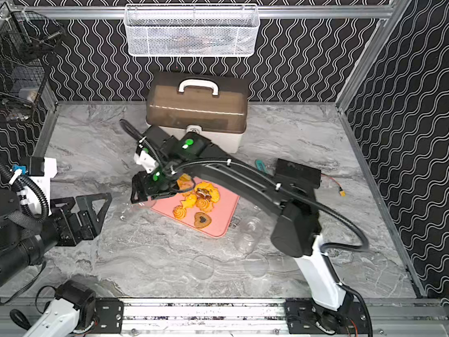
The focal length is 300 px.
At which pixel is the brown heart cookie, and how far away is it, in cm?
(200, 219), 90.9 cm
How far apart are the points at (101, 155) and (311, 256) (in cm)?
74.8
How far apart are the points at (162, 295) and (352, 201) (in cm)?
65.3
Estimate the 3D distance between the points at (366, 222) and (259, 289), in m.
0.398
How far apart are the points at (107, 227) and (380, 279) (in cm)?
77.1
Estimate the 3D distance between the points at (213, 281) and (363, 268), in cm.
41.3
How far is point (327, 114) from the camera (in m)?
1.194
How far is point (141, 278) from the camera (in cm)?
81.8
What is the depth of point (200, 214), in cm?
91.7
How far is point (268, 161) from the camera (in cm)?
105.6
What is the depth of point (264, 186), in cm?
53.5
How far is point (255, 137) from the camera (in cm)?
111.2
